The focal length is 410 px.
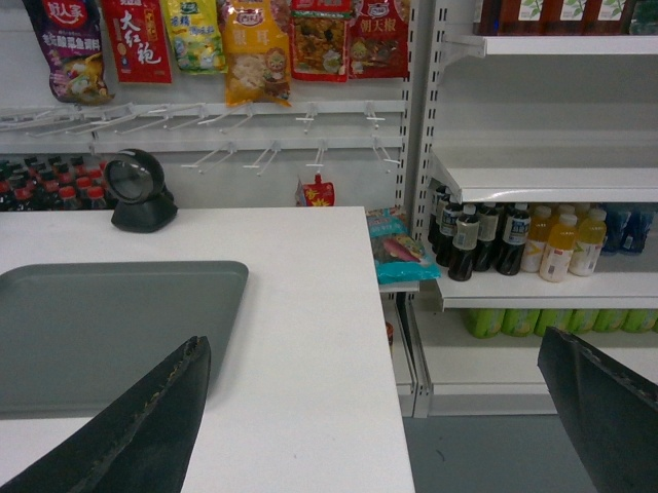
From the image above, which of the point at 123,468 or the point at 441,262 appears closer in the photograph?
the point at 123,468

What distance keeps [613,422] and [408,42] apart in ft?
3.530

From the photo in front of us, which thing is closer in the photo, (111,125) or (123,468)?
(123,468)

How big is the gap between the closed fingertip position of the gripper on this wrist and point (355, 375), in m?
0.344

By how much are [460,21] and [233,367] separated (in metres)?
1.003

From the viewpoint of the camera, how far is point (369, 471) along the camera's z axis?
33.8 centimetres

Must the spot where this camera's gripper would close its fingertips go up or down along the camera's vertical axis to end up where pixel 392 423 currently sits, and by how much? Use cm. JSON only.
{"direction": "down", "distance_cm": 13.4}

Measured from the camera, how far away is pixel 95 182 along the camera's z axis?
3.368 feet

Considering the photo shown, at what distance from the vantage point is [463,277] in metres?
1.078

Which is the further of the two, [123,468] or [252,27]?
[252,27]

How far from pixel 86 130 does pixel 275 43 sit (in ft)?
1.885

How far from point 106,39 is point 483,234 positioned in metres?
1.046

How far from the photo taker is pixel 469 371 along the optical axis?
1.147m

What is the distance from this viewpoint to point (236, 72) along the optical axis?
1.027m

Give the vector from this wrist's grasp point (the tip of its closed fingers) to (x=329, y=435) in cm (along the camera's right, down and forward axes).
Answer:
(-1.5, 14.1, 26.6)

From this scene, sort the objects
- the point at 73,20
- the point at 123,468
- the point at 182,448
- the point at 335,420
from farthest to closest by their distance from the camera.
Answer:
the point at 73,20 > the point at 335,420 > the point at 182,448 > the point at 123,468

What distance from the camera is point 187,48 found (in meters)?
0.993

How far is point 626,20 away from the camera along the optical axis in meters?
0.840

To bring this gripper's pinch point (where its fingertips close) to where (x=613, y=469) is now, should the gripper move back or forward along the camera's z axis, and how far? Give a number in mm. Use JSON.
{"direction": "back", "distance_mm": 21}

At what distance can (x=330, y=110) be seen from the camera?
1.105 meters

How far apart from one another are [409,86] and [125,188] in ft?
2.480

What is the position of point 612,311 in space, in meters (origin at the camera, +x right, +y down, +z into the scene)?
(0.823, 0.176, 1.226)

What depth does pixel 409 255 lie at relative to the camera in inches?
40.34

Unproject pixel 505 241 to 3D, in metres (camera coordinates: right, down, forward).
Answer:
(0.439, -0.029, 1.072)

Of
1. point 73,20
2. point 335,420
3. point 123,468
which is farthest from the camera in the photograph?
point 73,20

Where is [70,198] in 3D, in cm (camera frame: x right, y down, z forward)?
(-60.9, -12.5, 94.7)

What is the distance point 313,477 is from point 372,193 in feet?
3.216
